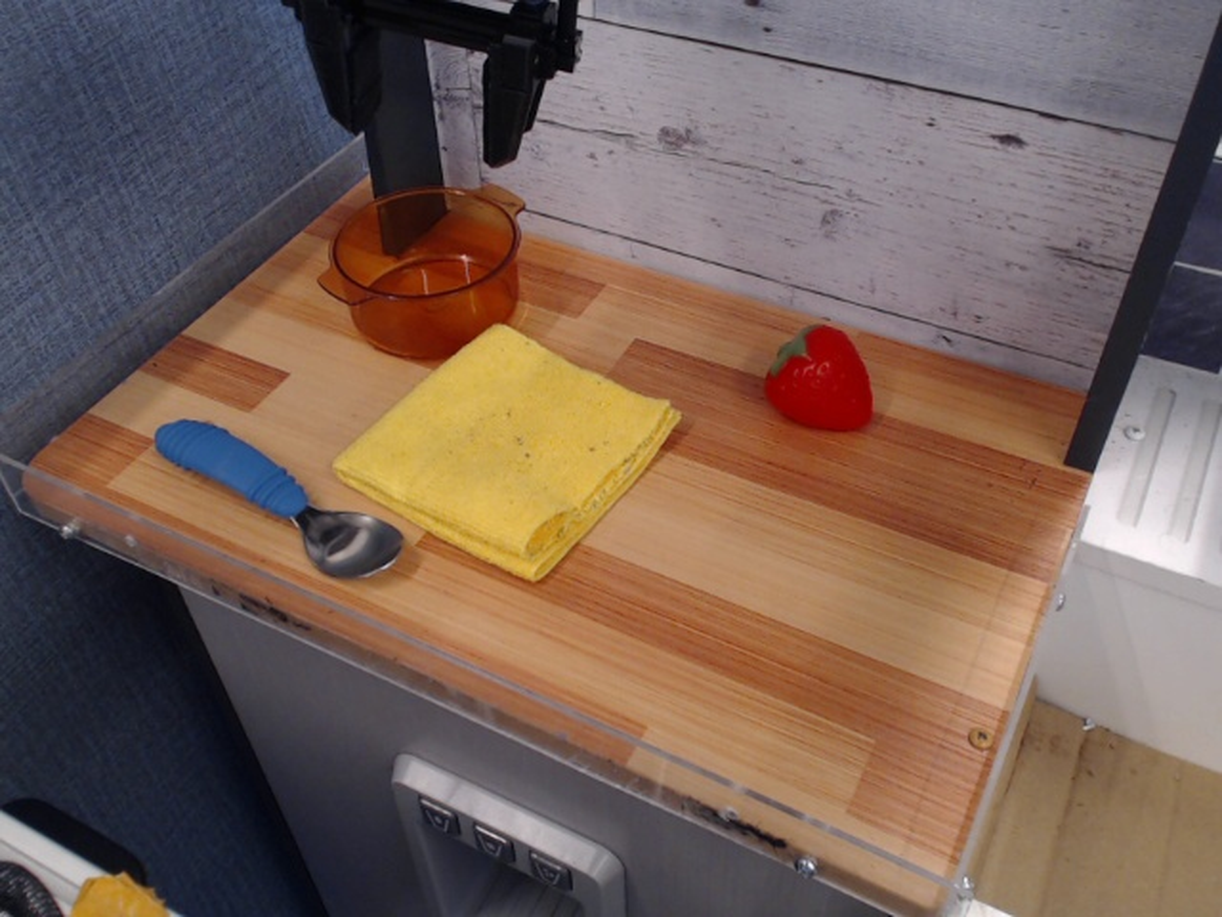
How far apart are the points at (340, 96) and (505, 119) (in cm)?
5.9
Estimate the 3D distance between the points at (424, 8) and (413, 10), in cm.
0.4
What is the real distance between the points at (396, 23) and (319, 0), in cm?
2.5
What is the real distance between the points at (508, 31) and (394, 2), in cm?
4.1
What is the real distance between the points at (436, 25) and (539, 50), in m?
0.035
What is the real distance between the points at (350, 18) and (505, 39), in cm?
5.7
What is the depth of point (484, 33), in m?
0.373
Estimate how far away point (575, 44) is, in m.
0.374
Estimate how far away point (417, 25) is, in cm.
37.7
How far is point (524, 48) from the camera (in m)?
0.363
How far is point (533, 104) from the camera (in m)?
0.406
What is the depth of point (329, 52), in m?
0.382
